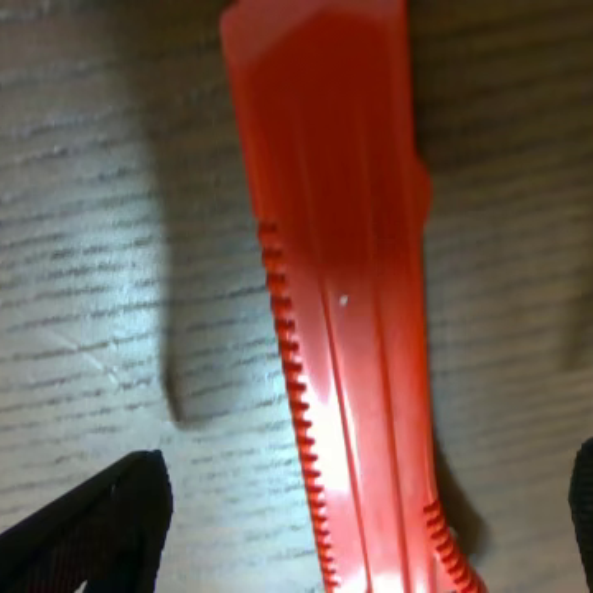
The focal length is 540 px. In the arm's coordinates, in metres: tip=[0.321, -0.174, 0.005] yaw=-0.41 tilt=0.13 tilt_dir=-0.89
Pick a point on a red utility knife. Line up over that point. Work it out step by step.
Red utility knife: pixel (317, 60)
Where the gripper would land: (362, 474)
Offset right in the image ≈ -0.006 m
Offset up in the image ≈ 0.071 m
Image right, in the arm's axes = (cos(yaw), sin(yaw)) = (cos(-0.41), sin(-0.41)) = (0.917, -0.399)
Image up, in the arm's axes = (-sin(yaw), cos(yaw)) = (0.399, 0.917)
Move = offset right · image right + offset up · image up = -0.006 · (0.917, -0.399) + 0.071 · (0.399, 0.917) = (0.023, 0.068) m
Target = tip + move = (0.321, -0.174) + (0.023, 0.068) = (0.344, -0.106) m
Length of the move = √(0.023² + 0.068²) = 0.072 m
Lined up to begin with (within 0.02 m)? 0.072 ≥ 0.02, so no
